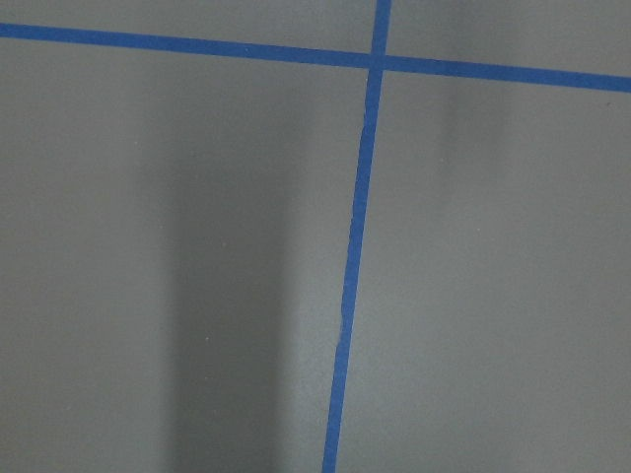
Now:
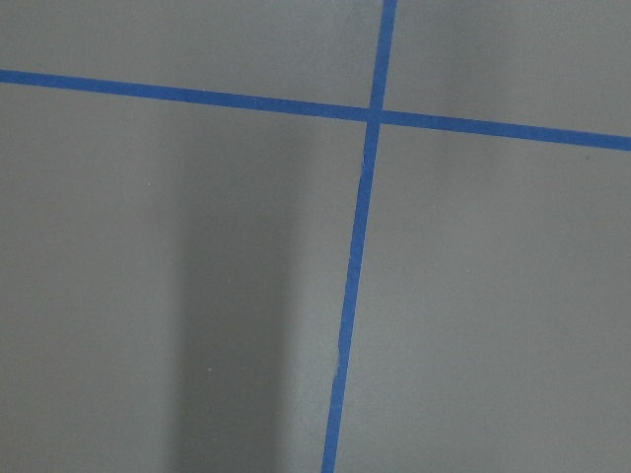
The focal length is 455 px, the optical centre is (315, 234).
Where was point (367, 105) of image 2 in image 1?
[368, 51]
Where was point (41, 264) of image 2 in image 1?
[25, 231]
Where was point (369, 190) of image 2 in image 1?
[372, 144]
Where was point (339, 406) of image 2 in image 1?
[343, 374]
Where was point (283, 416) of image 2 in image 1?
[284, 385]
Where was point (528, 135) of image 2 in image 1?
[545, 80]
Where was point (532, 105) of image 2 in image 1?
[550, 47]
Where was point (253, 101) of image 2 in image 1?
[245, 48]
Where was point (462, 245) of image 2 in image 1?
[473, 202]
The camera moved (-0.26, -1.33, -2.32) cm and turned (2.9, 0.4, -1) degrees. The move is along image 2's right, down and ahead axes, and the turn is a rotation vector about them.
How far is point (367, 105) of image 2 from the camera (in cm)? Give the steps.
Same point in image 1: (368, 51)
Lens distortion: small
Corrected for the turn = (368, 51) rotated by (-2.9, -0.4, 1) degrees = (367, 78)
Shift in y = 78 - 105 = -27 px
Pixels from centre = 78 - 234 = -156 px
Depth = (focal length * move down - pixels from centre * move ahead) / shift = (455 * (-1.33) - (-156) * (-2.32)) / (-27) = (-605.15 - 361.92) / (-27) = -967.07 / (-27) = 35.8 cm
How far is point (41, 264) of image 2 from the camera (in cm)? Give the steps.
Same point in image 1: (25, 231)
Lens distortion: small
Corrected for the turn = (25, 231) rotated by (-2.9, -0.4, 1) degrees = (20, 249)
Shift in x = 20 - 41 = -21 px
Pixels from centre = 20 - 315 = -295 px
Depth = (focal length * move right - pixels from centre * move ahead) / shift = (455 * (-0.26) - (-295) * (-2.32)) / (-21) = (-118.3 - 684.4) / (-21) = -802.7 / (-21) = 38.2 cm
